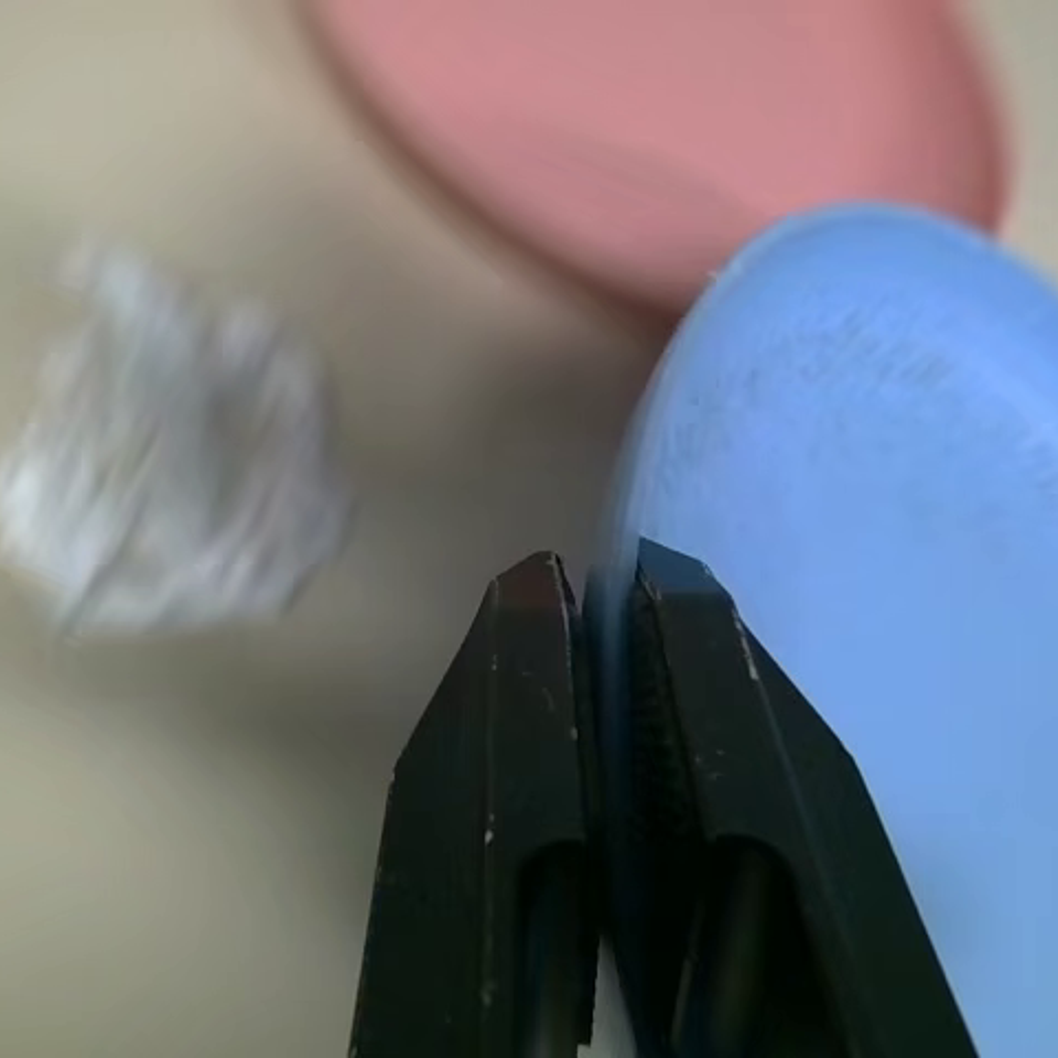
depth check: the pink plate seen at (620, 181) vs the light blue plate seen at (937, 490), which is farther The pink plate is farther.
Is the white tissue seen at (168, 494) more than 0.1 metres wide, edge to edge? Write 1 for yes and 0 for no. 0
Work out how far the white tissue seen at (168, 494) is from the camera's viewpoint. Depth: 13.9 centimetres.
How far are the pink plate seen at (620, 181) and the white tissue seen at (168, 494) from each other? About 12.4 centimetres, straight-line.
